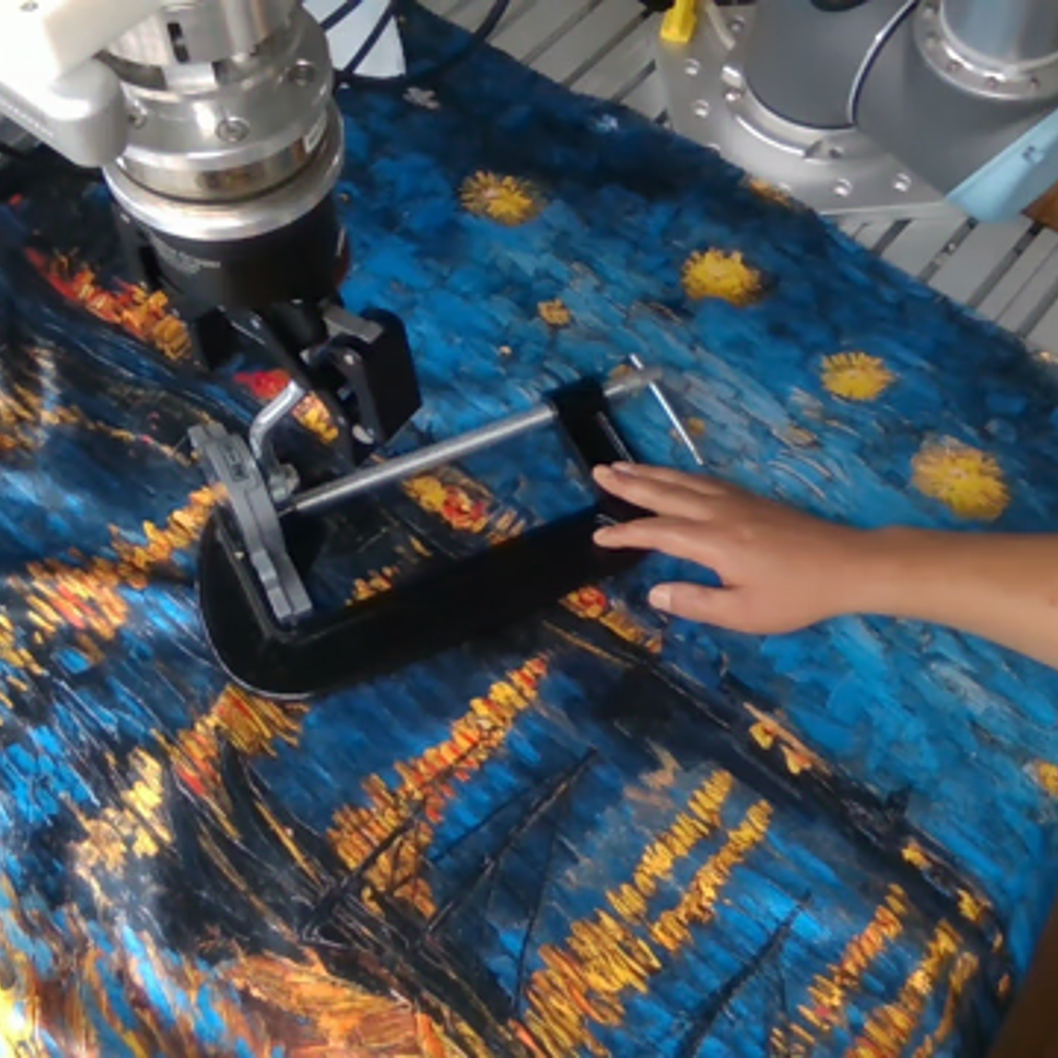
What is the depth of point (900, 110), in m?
0.896
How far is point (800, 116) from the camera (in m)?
0.985
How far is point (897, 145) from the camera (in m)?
0.916
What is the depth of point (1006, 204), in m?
0.885
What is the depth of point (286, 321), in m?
0.556
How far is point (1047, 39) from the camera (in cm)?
79.4
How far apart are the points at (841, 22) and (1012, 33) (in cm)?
14.4
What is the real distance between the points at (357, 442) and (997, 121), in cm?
48.5
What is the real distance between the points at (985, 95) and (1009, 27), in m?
0.048
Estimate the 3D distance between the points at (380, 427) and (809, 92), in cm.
54.0
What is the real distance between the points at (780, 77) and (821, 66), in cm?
4.6
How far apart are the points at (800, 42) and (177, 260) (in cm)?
57.3
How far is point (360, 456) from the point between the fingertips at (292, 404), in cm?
5.0
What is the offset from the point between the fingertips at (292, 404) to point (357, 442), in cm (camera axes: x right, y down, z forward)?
3.5, 2.0, -3.5
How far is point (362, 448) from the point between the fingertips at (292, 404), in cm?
5.5
